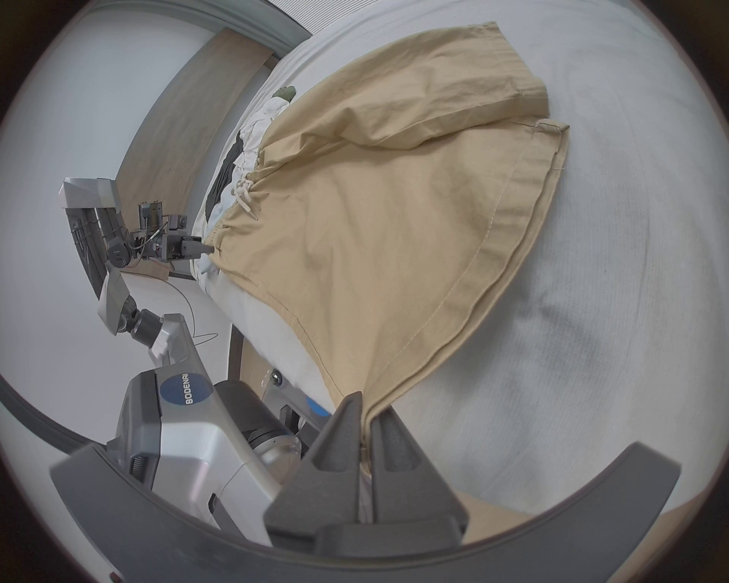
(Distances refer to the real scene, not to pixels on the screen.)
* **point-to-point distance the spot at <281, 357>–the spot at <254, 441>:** 14 centimeters
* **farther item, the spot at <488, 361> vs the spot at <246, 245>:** The spot at <246, 245>
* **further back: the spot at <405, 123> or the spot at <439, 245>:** The spot at <405, 123>
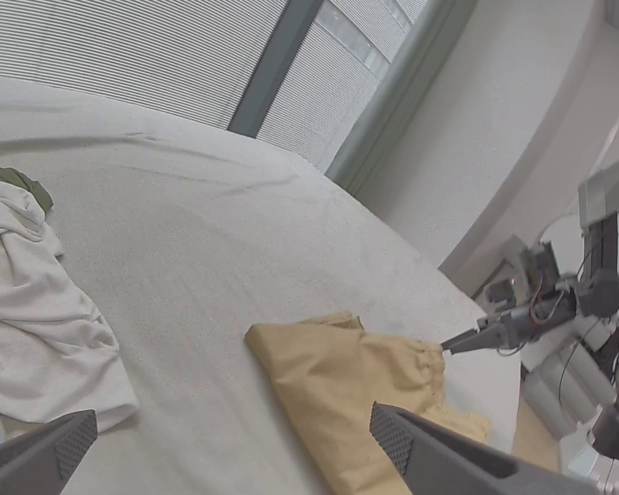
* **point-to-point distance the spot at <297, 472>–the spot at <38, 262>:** 28 centimeters
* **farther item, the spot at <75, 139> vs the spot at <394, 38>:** The spot at <394, 38>
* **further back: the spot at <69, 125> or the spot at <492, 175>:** The spot at <492, 175>
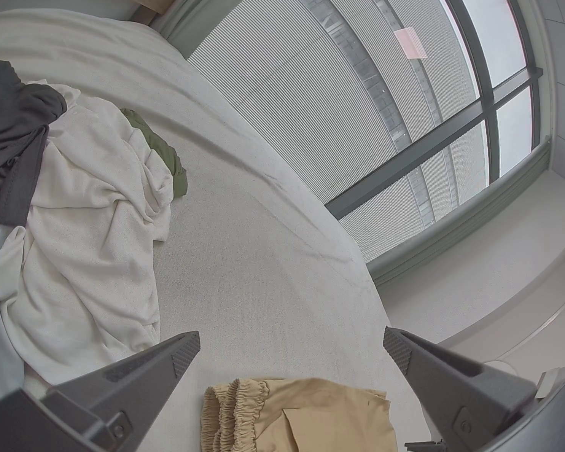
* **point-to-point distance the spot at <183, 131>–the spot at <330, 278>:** 55 centimeters
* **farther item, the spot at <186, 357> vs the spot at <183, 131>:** The spot at <183, 131>
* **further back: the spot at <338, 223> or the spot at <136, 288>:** The spot at <338, 223>
